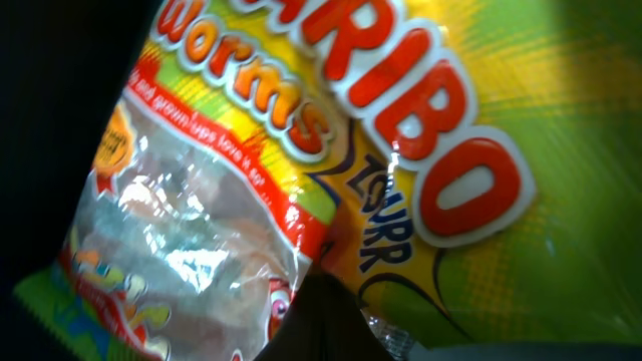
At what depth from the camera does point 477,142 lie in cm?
8.8

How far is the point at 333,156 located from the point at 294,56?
0.03 m

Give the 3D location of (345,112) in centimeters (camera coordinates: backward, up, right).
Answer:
(-9.7, 2.0, 0.8)

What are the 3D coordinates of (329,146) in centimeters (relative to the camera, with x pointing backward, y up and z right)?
(-9.7, 1.0, 0.3)

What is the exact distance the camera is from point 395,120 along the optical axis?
3.68 inches

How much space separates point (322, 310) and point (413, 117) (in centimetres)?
5.7

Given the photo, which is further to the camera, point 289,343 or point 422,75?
point 422,75

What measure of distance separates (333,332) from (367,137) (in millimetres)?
55

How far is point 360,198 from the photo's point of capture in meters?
0.10

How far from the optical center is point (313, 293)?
0.08 metres

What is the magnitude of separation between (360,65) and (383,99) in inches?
0.47

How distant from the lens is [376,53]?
0.09 meters

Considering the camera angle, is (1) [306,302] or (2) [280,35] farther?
(2) [280,35]

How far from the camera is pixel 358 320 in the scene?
0.07 m

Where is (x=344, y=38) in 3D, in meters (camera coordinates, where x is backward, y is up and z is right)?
(-0.094, 0.041, 0.008)

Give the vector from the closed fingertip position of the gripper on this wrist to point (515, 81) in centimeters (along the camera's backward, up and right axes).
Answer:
(1.0, 6.0, 5.2)

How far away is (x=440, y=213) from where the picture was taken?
9.2 cm

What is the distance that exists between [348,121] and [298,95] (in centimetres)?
1.7

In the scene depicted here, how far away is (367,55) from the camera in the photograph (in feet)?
0.31

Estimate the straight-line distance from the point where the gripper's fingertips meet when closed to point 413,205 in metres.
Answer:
0.04

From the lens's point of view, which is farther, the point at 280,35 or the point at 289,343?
the point at 280,35

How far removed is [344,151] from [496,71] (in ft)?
0.15

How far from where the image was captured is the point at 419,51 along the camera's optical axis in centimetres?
8.9
